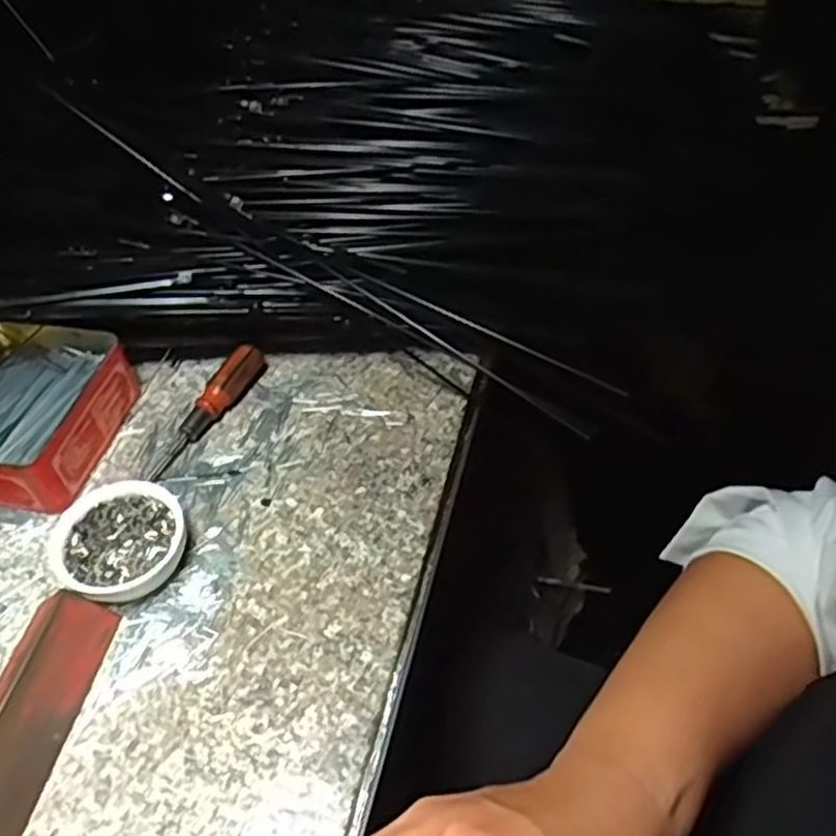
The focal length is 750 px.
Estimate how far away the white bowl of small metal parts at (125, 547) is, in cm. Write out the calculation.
Edge pixels: (50, 541), (187, 541)
Physical size across the line of sight: about 7.9 cm
Size in pixels = 187 - 50 = 137 px
Distance from the camera = focal length * physical size / size in pixels = 750 * 7.9 / 137 = 43.2 cm
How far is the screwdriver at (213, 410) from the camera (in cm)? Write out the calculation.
Edge pixels: (259, 349), (148, 479)
Physical size across the line of sight: about 11.5 cm
Size in pixels = sqrt((259 - 148)^2 + (479 - 349)^2) = 171 px
Distance from the camera = focal length * physical size / size in pixels = 750 * 11.5 / 171 = 50.4 cm
